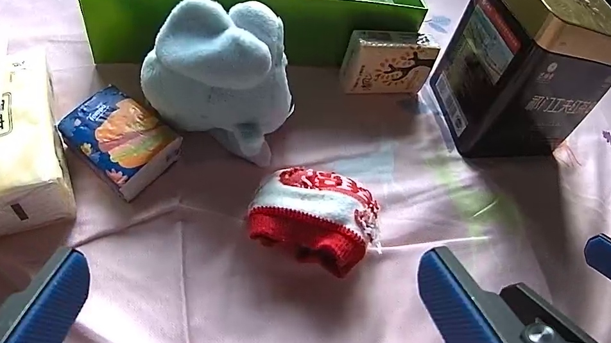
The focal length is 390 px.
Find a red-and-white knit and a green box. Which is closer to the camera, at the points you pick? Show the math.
Red-and-white knit: at (322, 216), depth ≈ 20.1 cm
Green box: at (122, 19), depth ≈ 27.2 cm
Depths: 20.1 < 27.2
Answer: red-and-white knit
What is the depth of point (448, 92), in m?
0.307
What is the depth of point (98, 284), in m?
0.202
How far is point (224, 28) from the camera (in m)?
0.215
